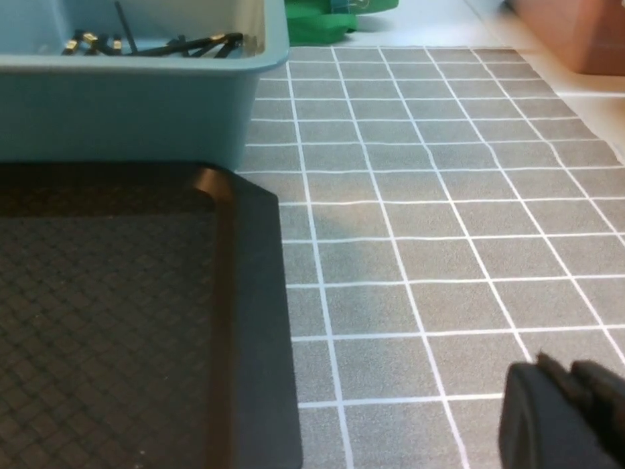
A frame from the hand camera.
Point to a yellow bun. Yellow bun not found
Locate the grey table with one point. [461, 229]
